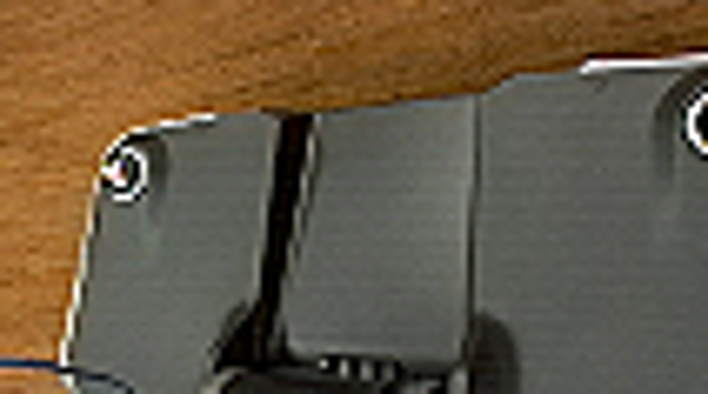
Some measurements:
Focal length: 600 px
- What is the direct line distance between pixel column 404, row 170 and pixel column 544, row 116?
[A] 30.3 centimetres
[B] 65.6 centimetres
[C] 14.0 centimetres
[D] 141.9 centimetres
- C
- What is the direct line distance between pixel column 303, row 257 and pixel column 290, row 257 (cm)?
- 1.2 centimetres.
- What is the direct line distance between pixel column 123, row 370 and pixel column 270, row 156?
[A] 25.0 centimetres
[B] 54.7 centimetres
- A
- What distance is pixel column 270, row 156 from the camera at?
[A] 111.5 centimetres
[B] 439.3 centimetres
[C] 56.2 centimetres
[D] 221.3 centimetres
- C
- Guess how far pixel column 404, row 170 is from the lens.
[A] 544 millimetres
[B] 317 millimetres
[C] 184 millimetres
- A
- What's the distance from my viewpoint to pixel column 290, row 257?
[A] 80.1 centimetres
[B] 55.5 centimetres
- B
